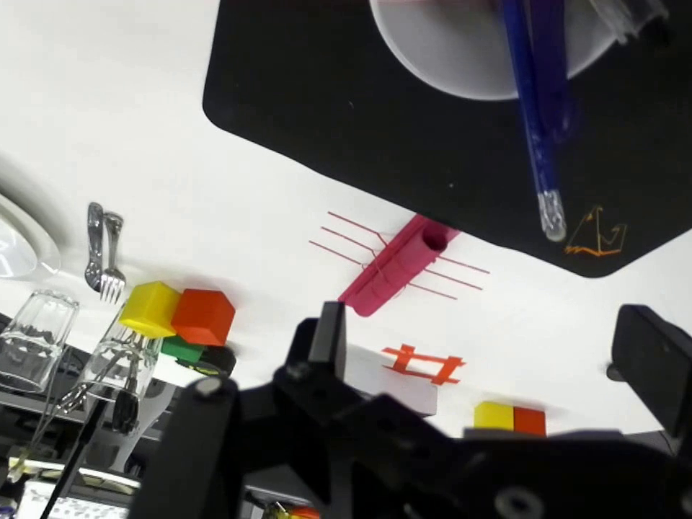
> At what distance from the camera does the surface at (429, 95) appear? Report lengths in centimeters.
33.3 centimeters
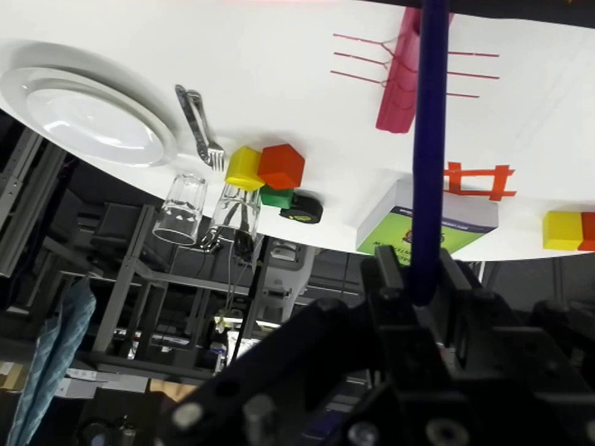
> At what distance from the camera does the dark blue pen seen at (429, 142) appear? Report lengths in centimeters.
14.6 centimeters
